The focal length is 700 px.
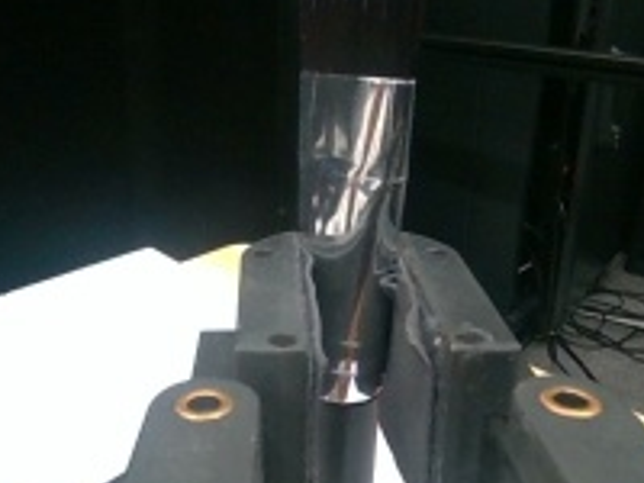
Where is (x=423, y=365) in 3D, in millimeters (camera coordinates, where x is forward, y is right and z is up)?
(82, 12, -14)

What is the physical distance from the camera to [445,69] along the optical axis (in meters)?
1.477

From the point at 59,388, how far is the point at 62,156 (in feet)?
1.540

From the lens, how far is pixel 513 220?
4.987 ft

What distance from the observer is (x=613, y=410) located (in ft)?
0.233

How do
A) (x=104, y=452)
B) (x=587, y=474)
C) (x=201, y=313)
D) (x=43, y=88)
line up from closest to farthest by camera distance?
1. (x=587, y=474)
2. (x=104, y=452)
3. (x=201, y=313)
4. (x=43, y=88)

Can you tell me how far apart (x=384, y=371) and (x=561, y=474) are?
1.60 inches

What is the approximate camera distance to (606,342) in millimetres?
1755

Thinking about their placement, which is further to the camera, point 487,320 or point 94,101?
point 94,101

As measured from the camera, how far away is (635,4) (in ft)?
5.119

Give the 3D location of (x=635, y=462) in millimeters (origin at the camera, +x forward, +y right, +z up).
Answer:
(63, 28, -20)

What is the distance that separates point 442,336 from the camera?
0.257 feet

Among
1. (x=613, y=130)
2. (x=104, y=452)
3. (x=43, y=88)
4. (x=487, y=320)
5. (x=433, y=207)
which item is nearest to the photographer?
(x=487, y=320)

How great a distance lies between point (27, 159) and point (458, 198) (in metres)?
1.018

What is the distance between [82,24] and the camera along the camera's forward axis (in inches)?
30.56

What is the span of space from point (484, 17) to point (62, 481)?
134.7cm

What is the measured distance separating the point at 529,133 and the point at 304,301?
1427 millimetres

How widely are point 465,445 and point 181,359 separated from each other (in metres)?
0.369

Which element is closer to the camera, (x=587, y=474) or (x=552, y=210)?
(x=587, y=474)

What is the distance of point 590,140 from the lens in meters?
1.411

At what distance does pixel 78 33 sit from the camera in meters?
0.775

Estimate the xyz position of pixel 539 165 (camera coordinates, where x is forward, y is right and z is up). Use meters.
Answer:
(1.494, 0.452, 0.158)
